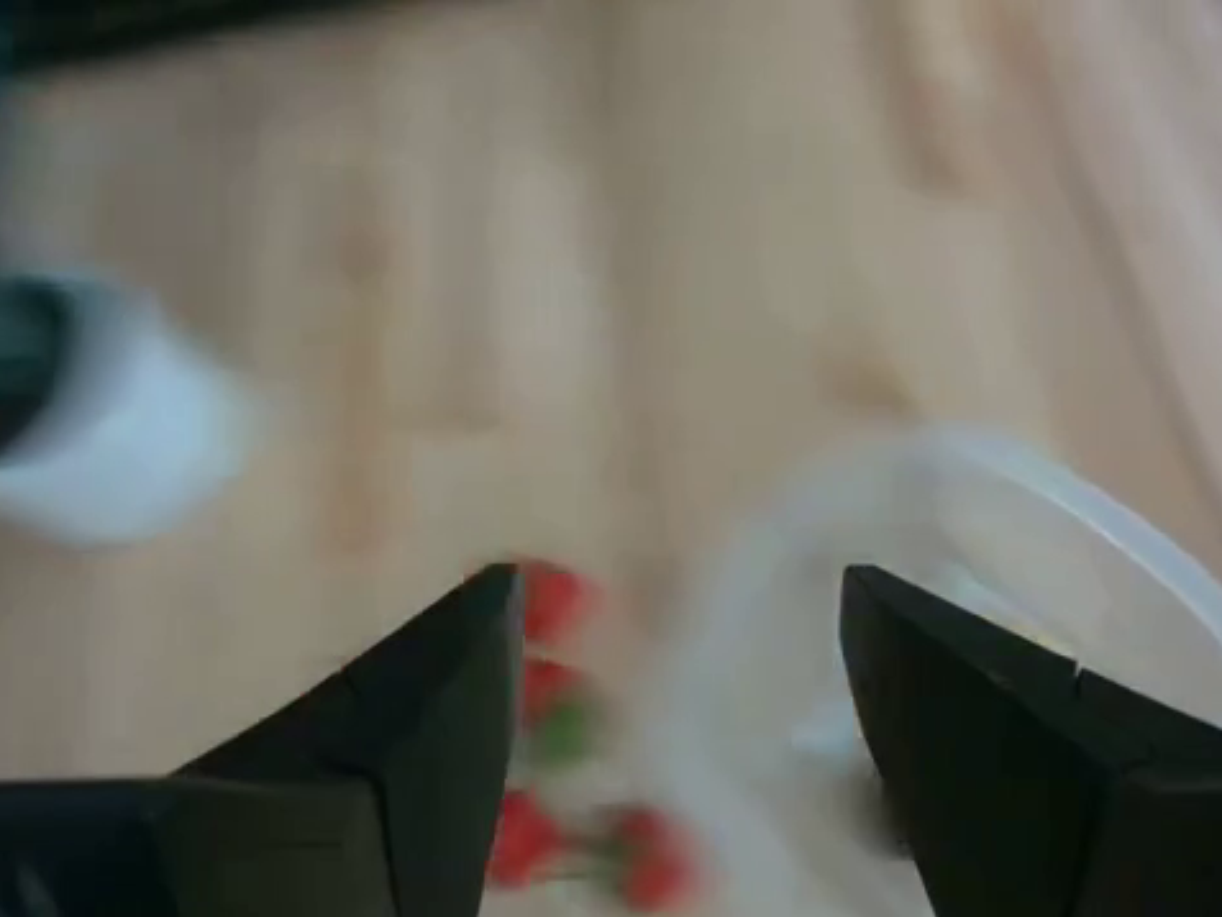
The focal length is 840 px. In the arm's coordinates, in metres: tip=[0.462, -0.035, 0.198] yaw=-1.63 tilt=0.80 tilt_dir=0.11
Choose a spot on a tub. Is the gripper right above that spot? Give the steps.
Tub: pixel (795, 731)
Where the gripper would land: (757, 750)
Offset right in the image ≈ 0.014 m
Offset up in the image ≈ 0.007 m
Image right, in the arm's axes = (cos(yaw), sin(yaw)) = (cos(-1.63), sin(-1.63)) = (-0.059, -0.998)
Image up, in the arm's axes = (-sin(yaw), cos(yaw)) = (0.998, -0.059)
Move = offset right × image right + offset up × image up = 0.014 × (-0.059, -0.998) + 0.007 × (0.998, -0.059) = (0.006, -0.014) m
Goal = tip + move = (0.462, -0.035) + (0.006, -0.014) = (0.468, -0.049) m
Distance to move = √(0.006² + (-0.014)²) = 0.015 m
Lined up (within 0.02 m)? 0.015 < 0.02, so yes
